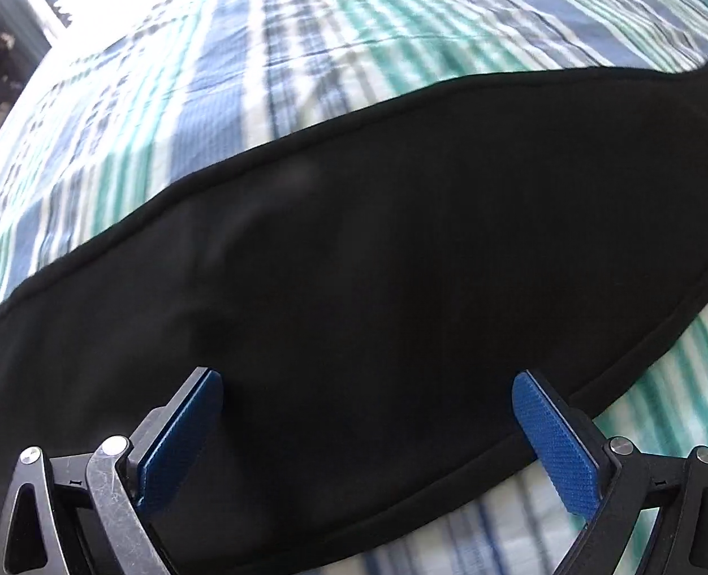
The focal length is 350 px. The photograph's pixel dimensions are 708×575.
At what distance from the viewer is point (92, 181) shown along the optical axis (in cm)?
18.5

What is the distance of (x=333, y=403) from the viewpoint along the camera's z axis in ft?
0.35

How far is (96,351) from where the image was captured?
5.06 inches

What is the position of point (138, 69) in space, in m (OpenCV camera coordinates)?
(-0.223, -0.218, 0.254)

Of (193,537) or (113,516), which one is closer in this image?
(113,516)

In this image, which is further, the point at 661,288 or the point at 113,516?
the point at 661,288

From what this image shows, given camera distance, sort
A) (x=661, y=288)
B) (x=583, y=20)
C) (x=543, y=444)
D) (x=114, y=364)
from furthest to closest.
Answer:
(x=583, y=20)
(x=114, y=364)
(x=661, y=288)
(x=543, y=444)

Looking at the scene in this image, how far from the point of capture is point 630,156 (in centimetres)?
12.3

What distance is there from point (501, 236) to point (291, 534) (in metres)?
0.13

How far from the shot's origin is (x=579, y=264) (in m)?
0.11

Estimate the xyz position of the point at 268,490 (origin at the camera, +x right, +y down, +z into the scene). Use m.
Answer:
(-0.028, 0.067, 0.099)

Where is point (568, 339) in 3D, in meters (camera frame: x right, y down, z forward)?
(0.073, 0.019, 0.103)

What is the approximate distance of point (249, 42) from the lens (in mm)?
223

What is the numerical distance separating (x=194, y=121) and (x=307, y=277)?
142 mm

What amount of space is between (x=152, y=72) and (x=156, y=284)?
0.25m

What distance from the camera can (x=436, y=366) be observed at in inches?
4.14

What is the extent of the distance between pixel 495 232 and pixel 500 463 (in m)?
0.08

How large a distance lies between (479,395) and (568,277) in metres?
0.06

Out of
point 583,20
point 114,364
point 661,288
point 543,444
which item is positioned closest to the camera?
point 543,444

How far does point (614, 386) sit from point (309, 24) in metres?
0.30

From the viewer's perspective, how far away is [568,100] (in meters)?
0.14

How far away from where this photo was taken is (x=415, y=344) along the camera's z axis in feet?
0.36
